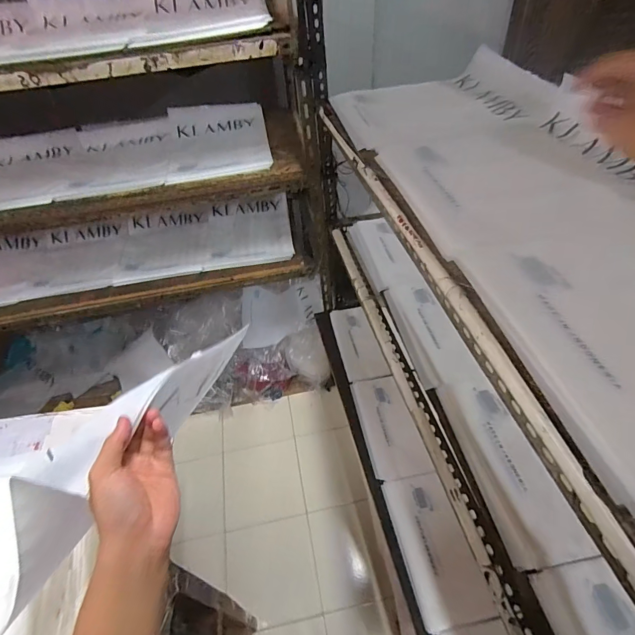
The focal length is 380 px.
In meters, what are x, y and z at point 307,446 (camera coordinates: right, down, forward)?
(-0.041, 0.514, 1.522)

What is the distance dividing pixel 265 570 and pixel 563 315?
1.287 m

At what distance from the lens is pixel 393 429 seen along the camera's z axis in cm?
105.3

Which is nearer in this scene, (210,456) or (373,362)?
(373,362)

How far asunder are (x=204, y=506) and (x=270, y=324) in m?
0.755

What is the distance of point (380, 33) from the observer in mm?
1307

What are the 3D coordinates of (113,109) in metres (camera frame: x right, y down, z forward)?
(-0.623, -0.633, 1.166)

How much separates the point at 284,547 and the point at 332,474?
289mm

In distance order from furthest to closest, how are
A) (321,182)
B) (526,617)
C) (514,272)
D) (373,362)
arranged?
(373,362)
(321,182)
(526,617)
(514,272)

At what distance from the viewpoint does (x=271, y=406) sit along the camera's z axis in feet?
5.401

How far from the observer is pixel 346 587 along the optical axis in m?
1.226

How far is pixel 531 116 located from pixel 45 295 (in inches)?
56.81

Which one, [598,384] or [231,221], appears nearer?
[598,384]

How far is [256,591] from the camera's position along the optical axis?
1244mm

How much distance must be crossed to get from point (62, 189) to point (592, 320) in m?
1.397

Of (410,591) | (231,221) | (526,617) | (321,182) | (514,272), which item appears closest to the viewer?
(514,272)

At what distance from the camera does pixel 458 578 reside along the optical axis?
83.5 centimetres

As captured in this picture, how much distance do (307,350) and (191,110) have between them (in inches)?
37.87

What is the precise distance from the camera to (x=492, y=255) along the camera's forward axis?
0.473 metres

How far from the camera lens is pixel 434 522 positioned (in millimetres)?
905

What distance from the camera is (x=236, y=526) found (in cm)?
133.9

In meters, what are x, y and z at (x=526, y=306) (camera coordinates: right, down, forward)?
(0.227, -0.012, 0.416)

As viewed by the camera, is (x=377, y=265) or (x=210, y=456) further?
(x=210, y=456)
